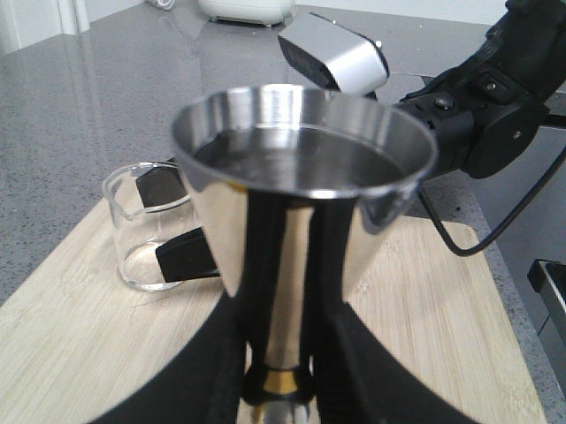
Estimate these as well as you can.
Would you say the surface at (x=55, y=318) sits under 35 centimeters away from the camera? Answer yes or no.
Yes
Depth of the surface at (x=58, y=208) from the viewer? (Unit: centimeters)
Somewhere near 34.4 centimeters.
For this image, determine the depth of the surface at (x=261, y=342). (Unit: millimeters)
Roughly 92 millimeters from the viewpoint.
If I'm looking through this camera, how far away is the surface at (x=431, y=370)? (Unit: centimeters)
The camera is 22.4 centimeters from the surface at (x=431, y=370).
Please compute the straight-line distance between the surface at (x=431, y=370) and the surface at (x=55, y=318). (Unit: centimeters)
19.7 centimeters or so.
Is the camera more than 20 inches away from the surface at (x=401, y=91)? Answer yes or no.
Yes
